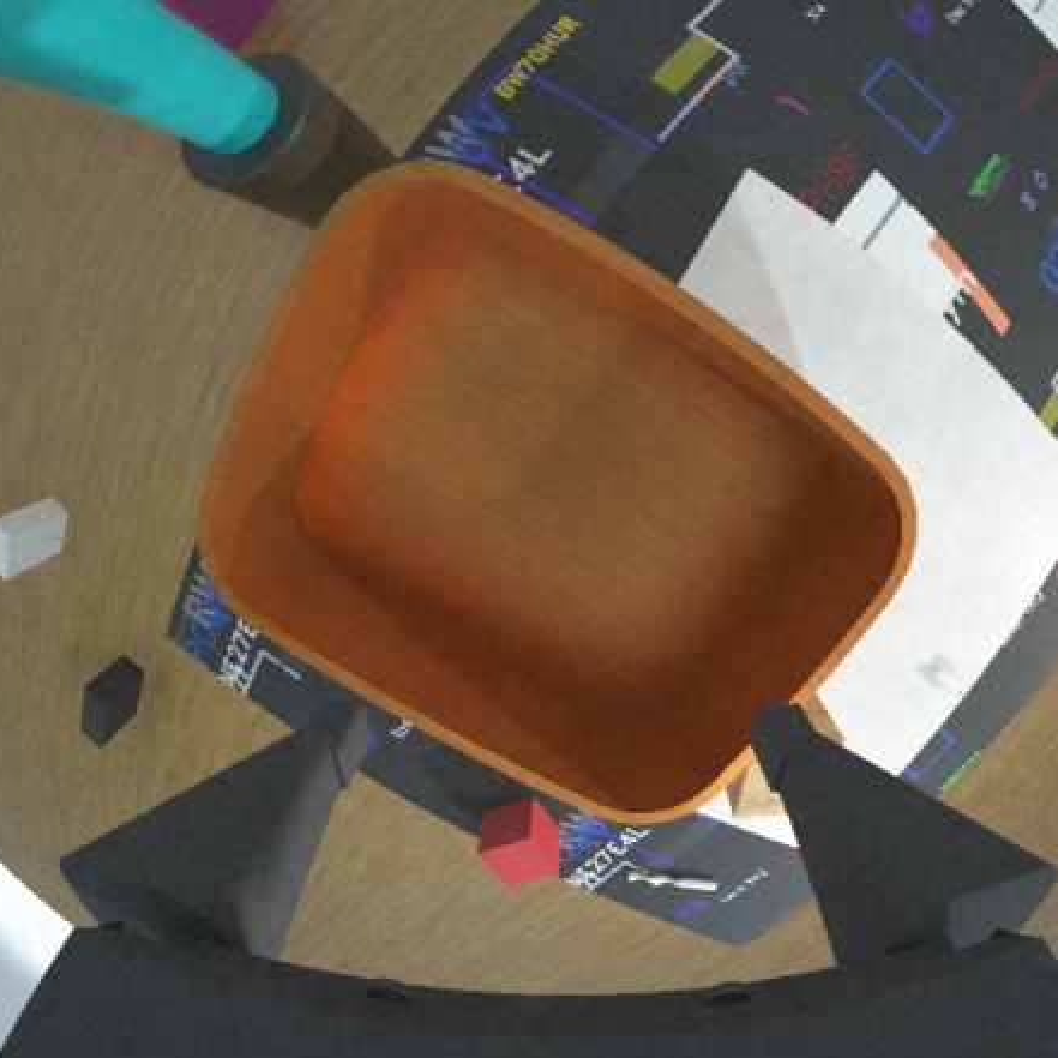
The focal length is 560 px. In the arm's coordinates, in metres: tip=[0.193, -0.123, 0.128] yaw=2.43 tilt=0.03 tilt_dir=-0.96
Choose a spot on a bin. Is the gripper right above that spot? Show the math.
Bin: pixel (543, 497)
Going straight down, the gripper lands at: (574, 499)
Gap right in the image: about -0.016 m
Gap up in the image: about 0.000 m
Image right, in the arm's axes = (cos(yaw), sin(yaw)) = (cos(2.43), sin(2.43)) = (-0.757, 0.653)
Image up, in the arm's axes = (-sin(yaw), cos(yaw)) = (-0.653, -0.757)
Move = gap right * image right + gap up * image up = -0.016 * (-0.757, 0.653) + 0.000 * (-0.653, -0.757) = (0.012, -0.010) m
New position = tip + move = (0.193, -0.123) + (0.012, -0.010) = (0.205, -0.133) m
Distance to move = sqrt(0.012^2 + (-0.010)^2) = 0.016 m
Lined up (within 0.02 m)? 0.016 < 0.02, so yes
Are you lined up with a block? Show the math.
Block: pixel (519, 843)
Going straight down, the gripper lands at: (574, 499)
Gap right in the image: about -0.031 m
Gap up in the image: about -0.215 m
Image right, in the arm's axes = (cos(yaw), sin(yaw)) = (cos(2.43), sin(2.43)) = (-0.757, 0.653)
Image up, in the arm's axes = (-sin(yaw), cos(yaw)) = (-0.653, -0.757)
Move = gap right * image right + gap up * image up = -0.031 * (-0.757, 0.653) + (-0.215) * (-0.653, -0.757) = (0.164, 0.143) m
New position = tip + move = (0.193, -0.123) + (0.164, 0.143) = (0.357, 0.020) m
Distance to move = sqrt(0.164^2 + 0.143^2) = 0.218 m
Lined up (within 0.02 m)? 0.218 >= 0.02, so no
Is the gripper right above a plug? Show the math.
Plug: pixel (948, 680)
Going straight down, the gripper lands at: (574, 499)
Gap right in the image: about 0.261 m
Gap up in the image: about -0.113 m
Image right, in the arm's axes = (cos(yaw), sin(yaw)) = (cos(2.43), sin(2.43)) = (-0.757, 0.653)
Image up, in the arm's axes = (-sin(yaw), cos(yaw)) = (-0.653, -0.757)
Move = gap right * image right + gap up * image up = 0.261 * (-0.757, 0.653) + (-0.113) * (-0.653, -0.757) = (-0.124, 0.256) m
New position = tip + move = (0.193, -0.123) + (-0.124, 0.256) = (0.069, 0.133) m
Distance to move = sqrt((-0.124)^2 + 0.256^2) = 0.284 m
Lined up (within 0.02 m)? 0.284 >= 0.02, so no
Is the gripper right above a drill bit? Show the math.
Drill bit: pixel (677, 881)
Going straight down, the gripper lands at: (574, 499)
Gap right in the image: about 0.088 m
Gap up in the image: about -0.301 m
Image right, in the arm's axes = (cos(yaw), sin(yaw)) = (cos(2.43), sin(2.43)) = (-0.757, 0.653)
Image up, in the arm's axes = (-sin(yaw), cos(yaw)) = (-0.653, -0.757)
Move = gap right * image right + gap up * image up = 0.088 * (-0.757, 0.653) + (-0.301) * (-0.653, -0.757) = (0.130, 0.285) m
New position = tip + move = (0.193, -0.123) + (0.130, 0.285) = (0.323, 0.162) m
Distance to move = sqrt(0.130^2 + 0.285^2) = 0.313 m
Lined up (within 0.02 m)? 0.313 >= 0.02, so no
